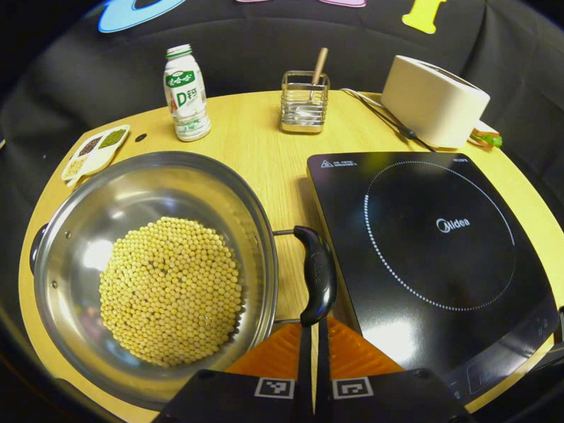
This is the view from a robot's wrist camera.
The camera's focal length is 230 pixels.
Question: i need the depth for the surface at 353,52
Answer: 48.4 cm

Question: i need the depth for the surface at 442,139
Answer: 31.9 cm

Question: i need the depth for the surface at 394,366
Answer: 6.6 cm

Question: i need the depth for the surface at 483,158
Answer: 33.6 cm

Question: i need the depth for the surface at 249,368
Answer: 7.7 cm

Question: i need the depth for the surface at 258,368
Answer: 7.7 cm

